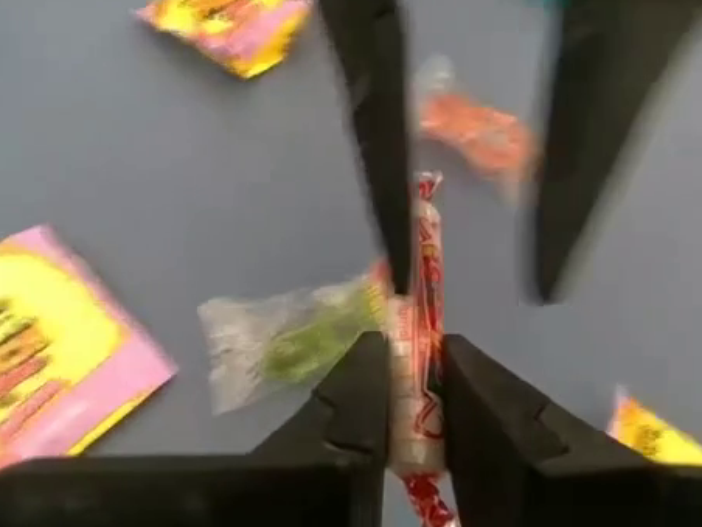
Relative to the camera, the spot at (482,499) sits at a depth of 0.076 m.
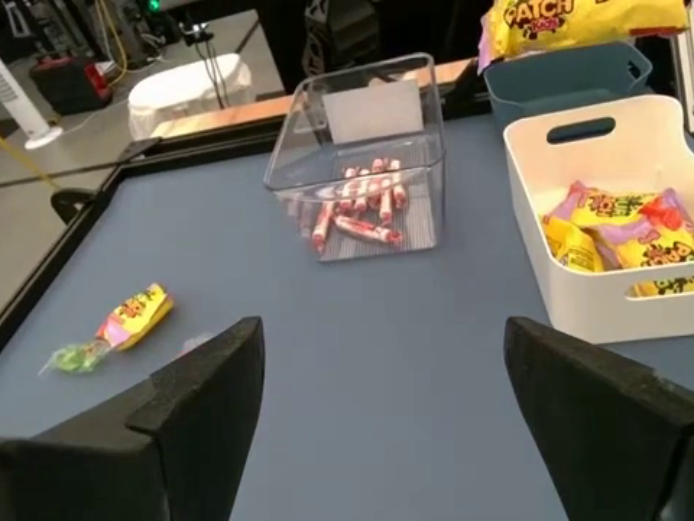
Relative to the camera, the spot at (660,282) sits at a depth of 0.289 m.
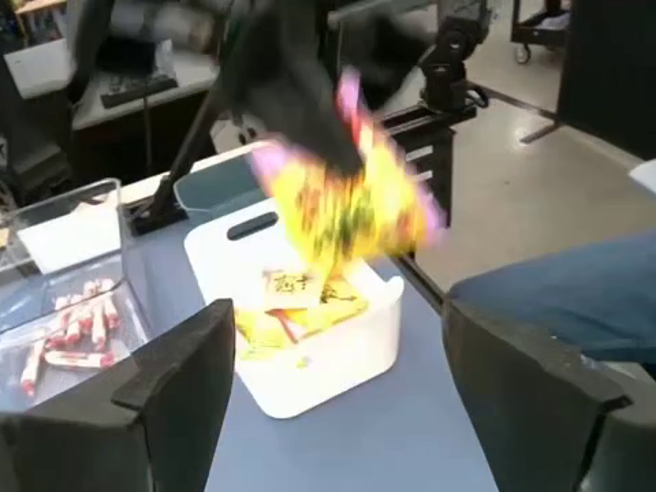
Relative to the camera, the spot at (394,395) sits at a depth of 0.345 m.
